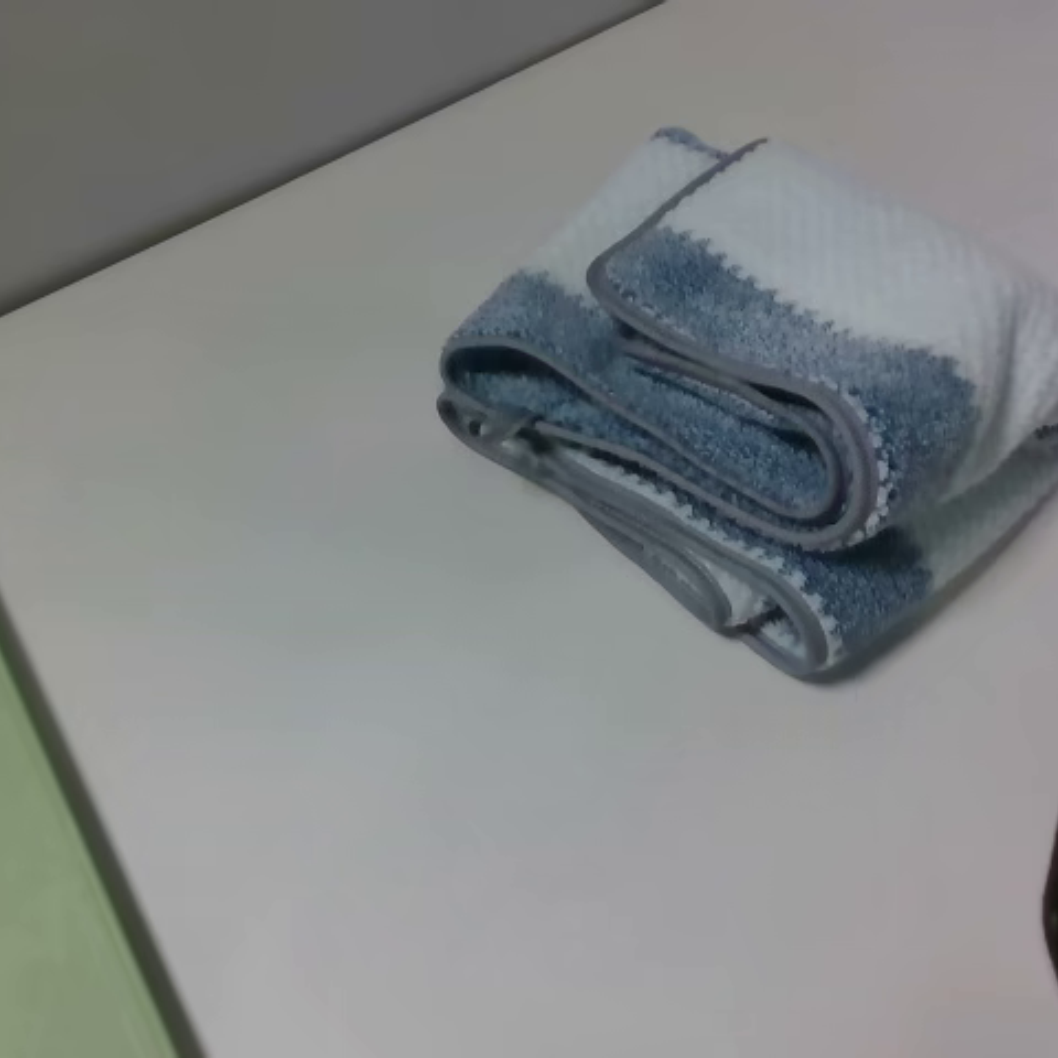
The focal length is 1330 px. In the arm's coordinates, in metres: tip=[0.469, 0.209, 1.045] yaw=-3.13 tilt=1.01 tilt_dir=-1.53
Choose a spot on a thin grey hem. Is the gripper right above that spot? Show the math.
Thin grey hem: at (860, 468)
Spot straight below the gripper: below the image
Error right in the image ≈ 0.115 m
Error up in the image ≈ 0.205 m
Image right, in the arm's axes = (cos(yaw), sin(yaw)) = (cos(-3.13), sin(-3.13)) = (-1.000, -0.012)
Image up, in the arm's axes = (-sin(yaw), cos(yaw)) = (0.012, -1.000)
Move = error right · image right + error up · image up = 0.115 · (-1.000, -0.012) + 0.205 · (0.012, -1.000) = (-0.113, -0.206) m
Target = tip + move = (0.469, 0.209) + (-0.113, -0.206) = (0.356, 0.003) m
Distance to move = √((-0.113)² + (-0.206)²) = 0.235 m
Lined up (within 0.02 m)? 0.235 ≥ 0.02, so no
